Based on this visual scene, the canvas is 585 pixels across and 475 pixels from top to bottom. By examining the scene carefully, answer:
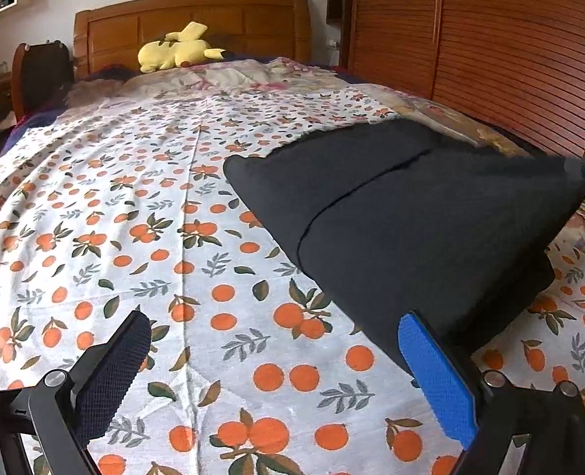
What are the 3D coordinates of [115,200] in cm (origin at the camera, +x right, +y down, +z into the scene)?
(-25.7, -5.3, 39.1)

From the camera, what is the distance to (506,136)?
0.668 metres

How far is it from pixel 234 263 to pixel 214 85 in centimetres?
115.8

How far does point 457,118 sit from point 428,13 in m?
0.594

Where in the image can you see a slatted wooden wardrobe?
[501, 18]

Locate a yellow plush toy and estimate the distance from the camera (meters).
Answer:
(178, 48), 1.341 meters

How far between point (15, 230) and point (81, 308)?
230 mm

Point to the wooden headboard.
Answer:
(237, 26)

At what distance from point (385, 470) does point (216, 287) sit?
0.206m

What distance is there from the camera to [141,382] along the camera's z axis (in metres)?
0.184

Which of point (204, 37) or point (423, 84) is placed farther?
point (204, 37)

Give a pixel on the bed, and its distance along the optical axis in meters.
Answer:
(188, 212), 0.375 meters

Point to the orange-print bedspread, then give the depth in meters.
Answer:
(128, 242), 0.317 meters

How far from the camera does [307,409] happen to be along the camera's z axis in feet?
0.579

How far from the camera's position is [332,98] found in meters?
0.963

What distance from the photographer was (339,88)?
1154mm

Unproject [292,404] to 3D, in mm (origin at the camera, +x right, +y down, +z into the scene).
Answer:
(1, 109, 180)

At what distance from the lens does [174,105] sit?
2.938ft

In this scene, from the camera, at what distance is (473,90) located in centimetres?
82.9

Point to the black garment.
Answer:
(416,232)

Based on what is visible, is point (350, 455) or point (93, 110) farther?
point (93, 110)

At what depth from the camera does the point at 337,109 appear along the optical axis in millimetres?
862

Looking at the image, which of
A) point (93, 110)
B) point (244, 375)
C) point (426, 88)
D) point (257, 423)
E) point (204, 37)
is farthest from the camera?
point (204, 37)
